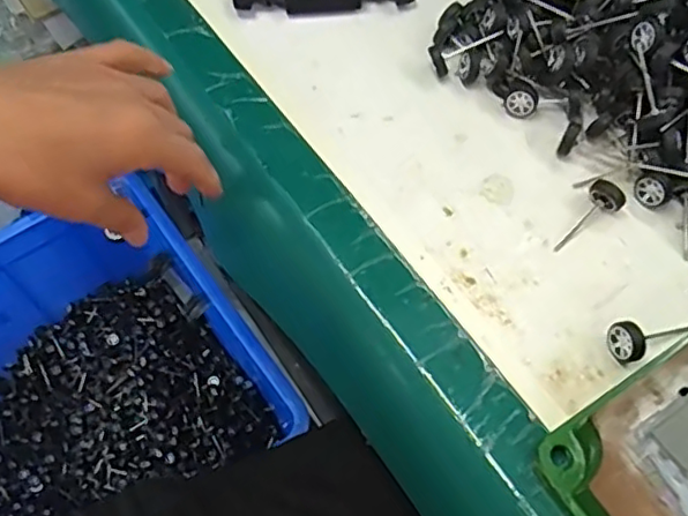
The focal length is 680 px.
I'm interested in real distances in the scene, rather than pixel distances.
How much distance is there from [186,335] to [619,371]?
807 mm

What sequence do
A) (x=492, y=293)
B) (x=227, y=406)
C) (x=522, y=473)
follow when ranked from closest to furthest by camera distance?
(x=522, y=473), (x=492, y=293), (x=227, y=406)

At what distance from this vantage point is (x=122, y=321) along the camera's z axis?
3.475ft

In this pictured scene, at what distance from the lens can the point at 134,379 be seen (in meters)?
0.942

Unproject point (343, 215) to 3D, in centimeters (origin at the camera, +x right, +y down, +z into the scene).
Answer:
(0.0, -2.5, 38.9)

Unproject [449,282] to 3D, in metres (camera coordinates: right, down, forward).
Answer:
(0.057, 0.013, 0.366)

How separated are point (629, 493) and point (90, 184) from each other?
274 millimetres

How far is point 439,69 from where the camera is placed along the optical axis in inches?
17.17

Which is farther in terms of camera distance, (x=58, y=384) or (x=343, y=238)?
(x=58, y=384)

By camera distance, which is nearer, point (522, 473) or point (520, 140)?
point (522, 473)

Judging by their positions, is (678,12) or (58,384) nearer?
(678,12)

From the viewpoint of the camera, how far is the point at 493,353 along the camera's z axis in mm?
345

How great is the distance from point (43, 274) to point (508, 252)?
81.8cm

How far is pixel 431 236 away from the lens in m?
0.379

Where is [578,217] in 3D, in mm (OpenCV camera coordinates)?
(133, -23, 385)

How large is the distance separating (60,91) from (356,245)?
16.8 cm

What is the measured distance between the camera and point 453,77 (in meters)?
0.438

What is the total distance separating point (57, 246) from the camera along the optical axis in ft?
3.172

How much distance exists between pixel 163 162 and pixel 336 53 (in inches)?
6.66

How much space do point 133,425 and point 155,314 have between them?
8.17 inches

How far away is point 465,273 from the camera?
369 millimetres

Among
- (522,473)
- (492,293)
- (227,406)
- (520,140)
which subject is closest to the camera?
(522,473)

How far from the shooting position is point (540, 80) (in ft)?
1.371
